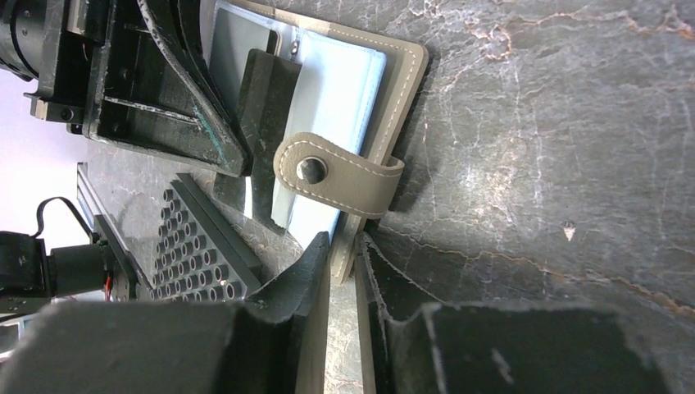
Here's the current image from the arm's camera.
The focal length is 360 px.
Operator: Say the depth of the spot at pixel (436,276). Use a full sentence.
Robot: The distance from the camera to the spot at pixel (436,276) is 12.9 centimeters.
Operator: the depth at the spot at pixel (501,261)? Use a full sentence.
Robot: From the viewpoint of this photo, the spot at pixel (501,261) is 11.2 centimeters away.
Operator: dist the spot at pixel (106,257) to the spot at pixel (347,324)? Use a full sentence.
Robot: distance from the spot at pixel (106,257) to the spot at pixel (347,324) is roughly 42.8 centimeters
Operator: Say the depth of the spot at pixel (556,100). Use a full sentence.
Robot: In camera coordinates, the spot at pixel (556,100) has a depth of 9.9 centimeters.
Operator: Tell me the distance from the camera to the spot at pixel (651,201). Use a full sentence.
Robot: The camera sees the spot at pixel (651,201) at a depth of 8.5 centimeters.
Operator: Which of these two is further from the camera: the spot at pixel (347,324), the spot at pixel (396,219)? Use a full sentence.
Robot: Of the spot at pixel (347,324) and the spot at pixel (396,219), the one farther from the camera is the spot at pixel (347,324).
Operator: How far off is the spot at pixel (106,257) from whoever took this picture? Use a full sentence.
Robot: The scene depth at the spot at pixel (106,257) is 45.6 centimeters.
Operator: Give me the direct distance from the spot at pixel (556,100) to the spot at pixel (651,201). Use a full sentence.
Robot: The Euclidean distance from the spot at pixel (556,100) to the spot at pixel (651,201) measures 3.5 centimeters.
